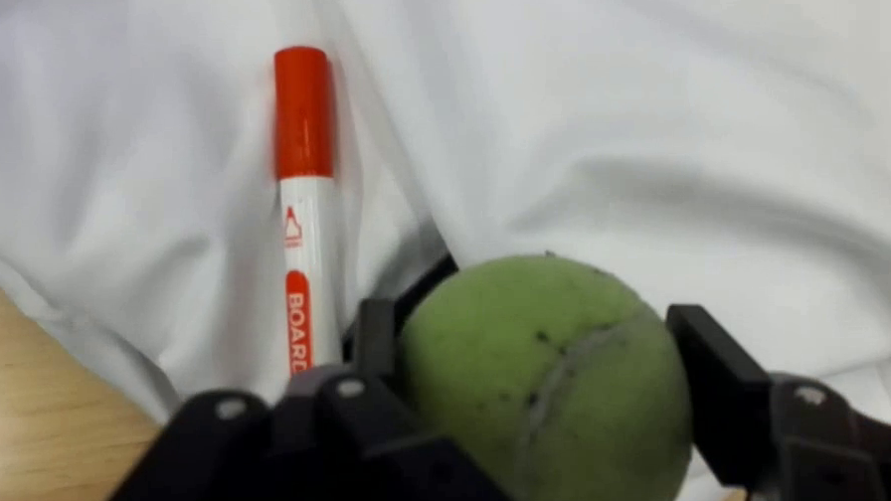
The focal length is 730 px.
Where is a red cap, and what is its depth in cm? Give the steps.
Position in the image: (303, 114)
Edges: (303, 47), (304, 175)
Apparent size = √((304 - 303)² + (175 - 47)²) = 128 px
True size ≈ 3.7 cm
Depth = focal length · true size / apparent size = 730 · 3.7 / 128 = 21.1 cm
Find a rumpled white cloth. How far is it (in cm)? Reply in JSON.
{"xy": [712, 108], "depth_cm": 20.0}
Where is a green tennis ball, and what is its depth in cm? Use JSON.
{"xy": [552, 397], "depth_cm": 13.0}
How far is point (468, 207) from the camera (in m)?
0.202
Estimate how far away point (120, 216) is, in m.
0.197
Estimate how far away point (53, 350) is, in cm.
23.1
